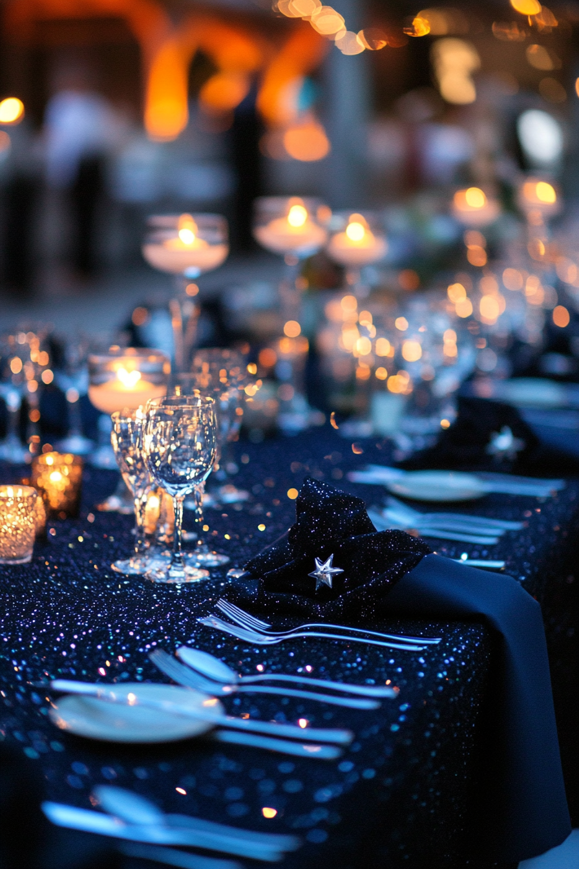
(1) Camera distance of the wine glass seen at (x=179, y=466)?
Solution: 4.6 feet
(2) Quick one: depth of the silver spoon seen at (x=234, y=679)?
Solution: 3.9 feet
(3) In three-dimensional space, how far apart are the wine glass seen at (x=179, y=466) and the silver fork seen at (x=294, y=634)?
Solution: 0.7 feet
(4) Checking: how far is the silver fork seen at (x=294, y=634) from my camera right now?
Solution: 4.2 feet
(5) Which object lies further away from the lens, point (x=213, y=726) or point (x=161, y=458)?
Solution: point (x=161, y=458)
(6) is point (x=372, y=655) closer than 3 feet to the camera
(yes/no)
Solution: no
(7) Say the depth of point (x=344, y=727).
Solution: 3.7 feet
